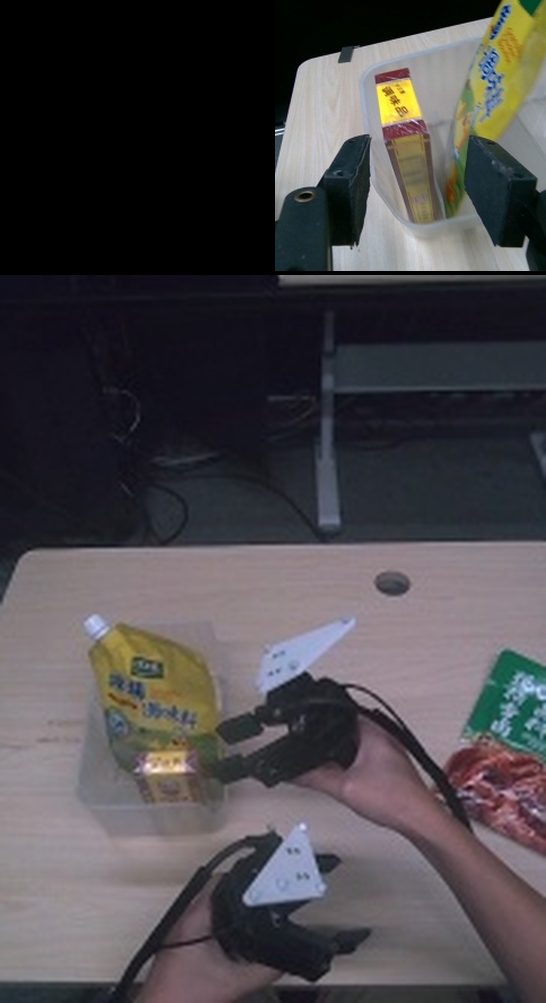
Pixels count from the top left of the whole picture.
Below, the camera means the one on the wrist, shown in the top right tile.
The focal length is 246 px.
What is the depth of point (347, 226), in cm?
7.4
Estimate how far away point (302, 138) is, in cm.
31.7
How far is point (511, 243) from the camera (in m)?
0.076
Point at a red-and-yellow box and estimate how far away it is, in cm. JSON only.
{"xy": [407, 164], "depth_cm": 14.0}
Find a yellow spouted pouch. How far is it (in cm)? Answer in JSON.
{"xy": [487, 85], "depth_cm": 15.3}
